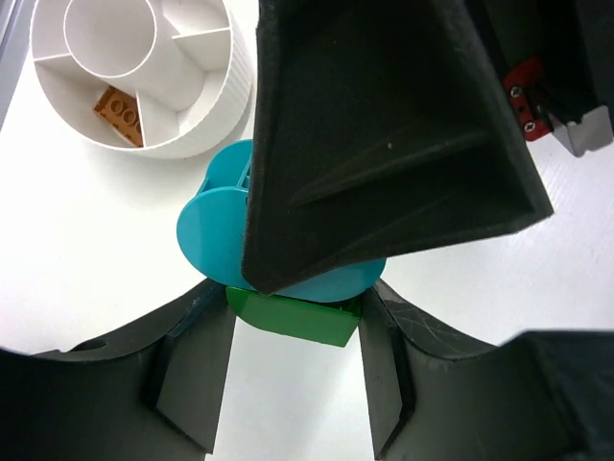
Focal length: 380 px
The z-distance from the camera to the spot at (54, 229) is 368mm.
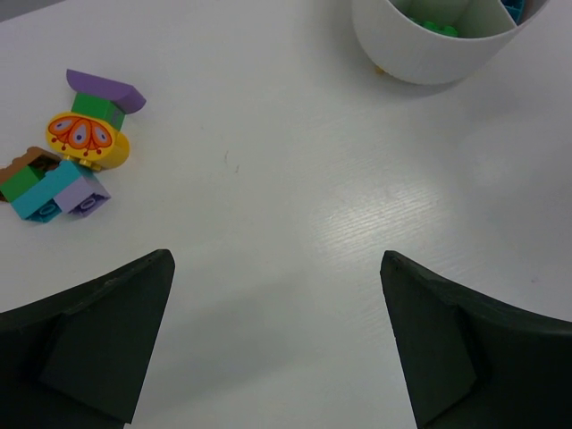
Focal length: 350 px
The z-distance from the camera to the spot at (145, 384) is 318mm.
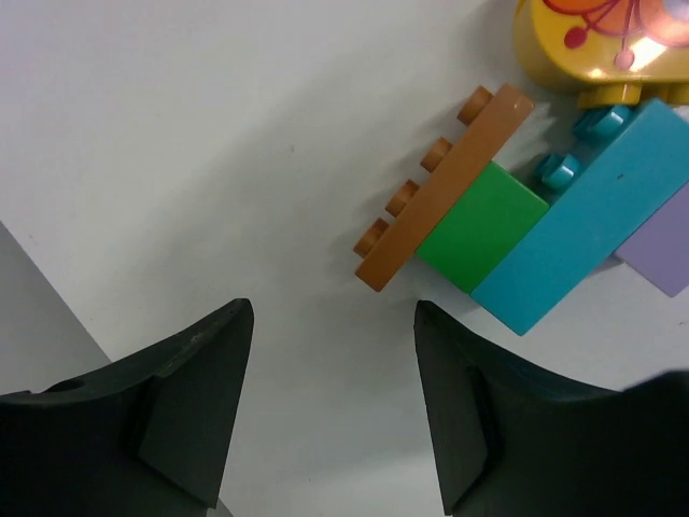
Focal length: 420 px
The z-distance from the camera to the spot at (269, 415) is 186mm.
